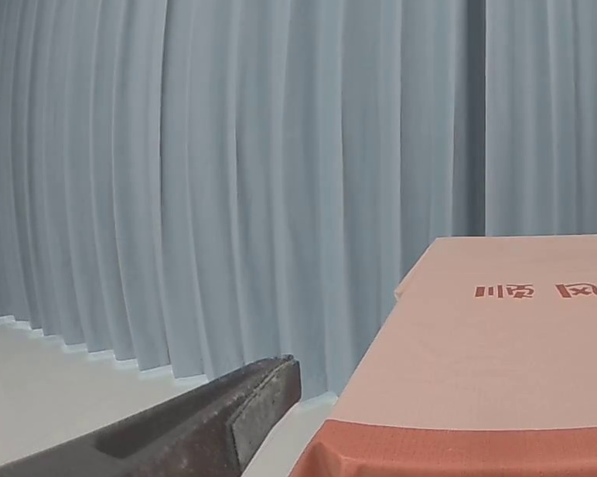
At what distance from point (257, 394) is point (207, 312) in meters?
1.614

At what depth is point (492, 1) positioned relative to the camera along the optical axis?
976 millimetres

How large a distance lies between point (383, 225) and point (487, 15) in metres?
0.744

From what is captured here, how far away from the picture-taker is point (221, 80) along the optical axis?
1.474 metres

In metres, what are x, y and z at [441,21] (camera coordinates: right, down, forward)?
(0.401, -0.671, 1.072)

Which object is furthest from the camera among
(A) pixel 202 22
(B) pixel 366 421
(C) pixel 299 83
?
(A) pixel 202 22

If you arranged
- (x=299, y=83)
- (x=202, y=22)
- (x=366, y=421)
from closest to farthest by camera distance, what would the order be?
(x=366, y=421), (x=299, y=83), (x=202, y=22)

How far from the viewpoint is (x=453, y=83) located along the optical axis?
1076 mm

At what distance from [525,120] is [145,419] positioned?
4.066 feet

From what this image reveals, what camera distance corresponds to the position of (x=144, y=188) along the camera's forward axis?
66.73 inches

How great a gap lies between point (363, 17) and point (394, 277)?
86.3 cm

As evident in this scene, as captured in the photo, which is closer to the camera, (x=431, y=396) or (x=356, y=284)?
(x=431, y=396)

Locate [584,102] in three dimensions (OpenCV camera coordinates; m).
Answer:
(0.839, -0.403, 0.949)

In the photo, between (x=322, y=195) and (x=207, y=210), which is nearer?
(x=322, y=195)

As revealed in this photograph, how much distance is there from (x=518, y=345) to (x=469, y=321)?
0.214 ft

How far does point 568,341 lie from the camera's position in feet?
0.885

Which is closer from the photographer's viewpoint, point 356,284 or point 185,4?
point 356,284

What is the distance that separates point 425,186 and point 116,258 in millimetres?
1368

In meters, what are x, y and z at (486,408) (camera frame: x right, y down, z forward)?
(0.103, 0.107, 0.219)

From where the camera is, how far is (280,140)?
1.390 metres

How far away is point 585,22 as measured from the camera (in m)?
0.889

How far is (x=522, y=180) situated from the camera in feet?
3.519

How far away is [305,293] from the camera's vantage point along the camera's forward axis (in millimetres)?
1494
